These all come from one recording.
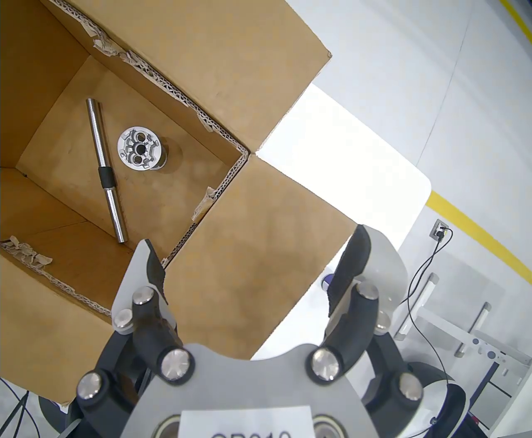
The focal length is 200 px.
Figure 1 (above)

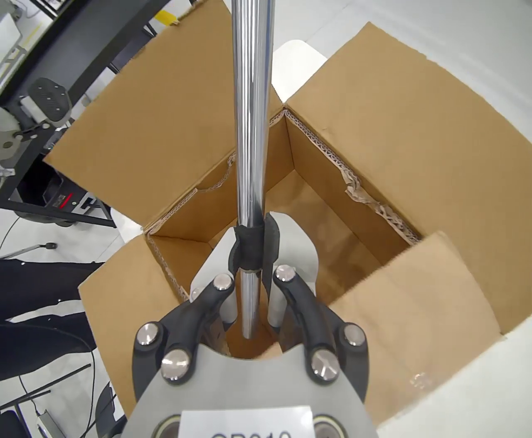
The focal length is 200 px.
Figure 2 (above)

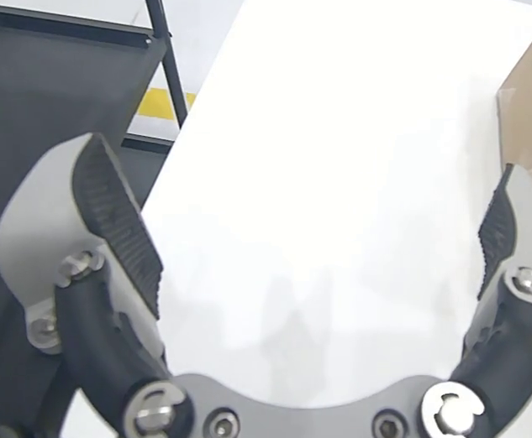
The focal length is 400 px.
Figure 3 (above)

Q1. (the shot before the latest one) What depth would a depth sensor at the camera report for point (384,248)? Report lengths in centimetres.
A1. Approximately 25.4 centimetres.

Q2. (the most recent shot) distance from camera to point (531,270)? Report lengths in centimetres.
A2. Approximately 8.4 centimetres.

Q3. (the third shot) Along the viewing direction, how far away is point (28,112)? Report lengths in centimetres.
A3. Approximately 57.9 centimetres.

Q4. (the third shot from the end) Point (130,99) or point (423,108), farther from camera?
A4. Point (423,108).

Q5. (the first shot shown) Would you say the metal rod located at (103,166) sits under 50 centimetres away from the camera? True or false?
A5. True.

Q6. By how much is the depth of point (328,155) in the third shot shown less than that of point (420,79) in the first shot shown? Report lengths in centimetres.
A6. 69.7 centimetres.

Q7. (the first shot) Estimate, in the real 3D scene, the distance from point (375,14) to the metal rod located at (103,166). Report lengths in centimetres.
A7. Approximately 147.8 centimetres.

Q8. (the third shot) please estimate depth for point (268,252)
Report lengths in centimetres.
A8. Approximately 29.7 centimetres.

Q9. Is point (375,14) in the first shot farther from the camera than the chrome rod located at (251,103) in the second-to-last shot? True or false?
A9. True.

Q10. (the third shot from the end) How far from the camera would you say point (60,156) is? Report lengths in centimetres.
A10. Approximately 30.2 centimetres.

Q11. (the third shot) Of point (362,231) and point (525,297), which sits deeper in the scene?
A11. Point (362,231).

